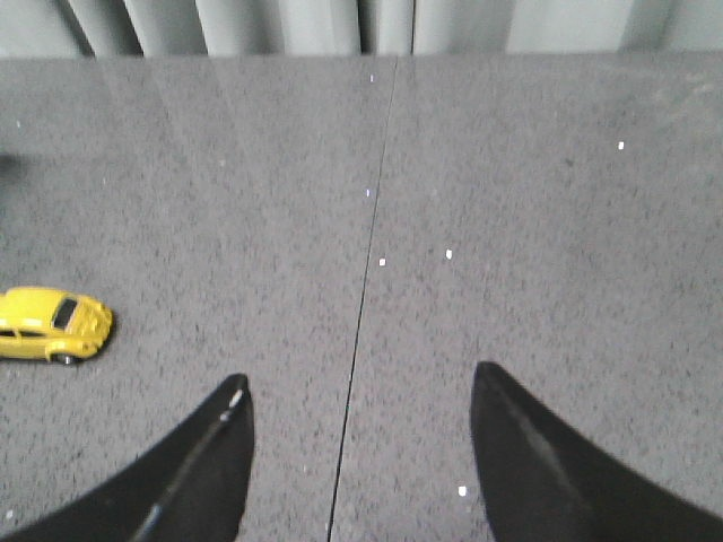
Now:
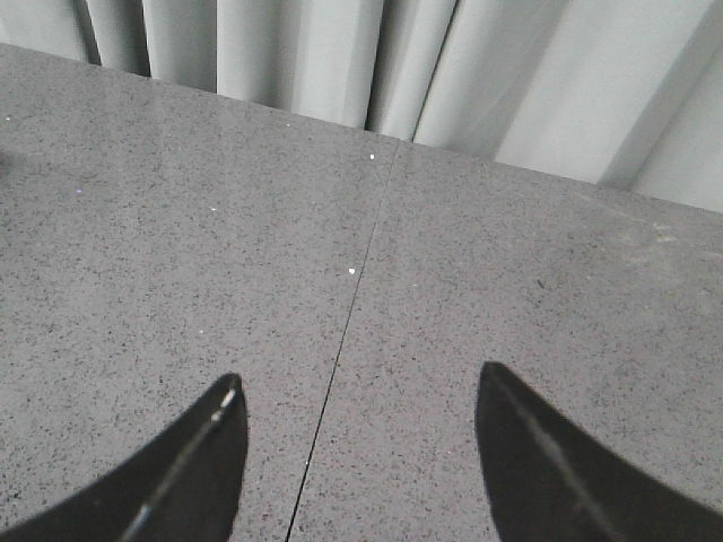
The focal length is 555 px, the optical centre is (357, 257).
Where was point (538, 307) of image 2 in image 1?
[569, 185]
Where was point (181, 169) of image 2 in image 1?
[185, 133]
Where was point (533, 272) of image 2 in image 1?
[560, 153]
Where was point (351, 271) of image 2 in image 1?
[367, 192]
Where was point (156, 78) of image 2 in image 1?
[148, 55]
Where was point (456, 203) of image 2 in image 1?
[467, 103]
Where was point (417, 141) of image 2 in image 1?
[416, 51]
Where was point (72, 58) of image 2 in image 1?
[67, 56]
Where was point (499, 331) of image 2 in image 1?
[530, 217]
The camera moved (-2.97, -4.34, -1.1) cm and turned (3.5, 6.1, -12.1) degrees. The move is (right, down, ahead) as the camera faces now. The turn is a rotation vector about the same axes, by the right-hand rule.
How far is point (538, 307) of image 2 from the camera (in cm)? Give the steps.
Match in image 1: (569, 185)
Lens distortion: small
Without the rotation = (569, 185) rotated by (-3.5, -6.1, 12.1) degrees = (510, 259)
Parallax in y = 259 - 307 = -48 px
Pixels from centre = 259 - 257 = 2 px
Depth = (focal length × move down - pixels from centre × move ahead) / parallax = (555 × (-4.34) - 2 × (-1.1)) / (-48) = (-2408.7 - (-2.2)) / (-48) = -2406.5 / (-48) = 50.1 cm
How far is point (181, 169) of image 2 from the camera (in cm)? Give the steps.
Match in image 1: (185, 133)
Lens distortion: small
Without the rotation = (185, 133) rotated by (-3.5, -6.1, 12.1) degrees = (149, 124)
Parallax in y = 124 - 169 = -45 px
Pixels from centre = 124 - 257 = -133 px
Depth = (focal length × move down - pixels from centre × move ahead) / parallax = (555 × (-4.34) - (-133) × (-1.1)) / (-45) = (-2408.7 - 146.3) / (-45) = -2555 / (-45) = 56.8 cm
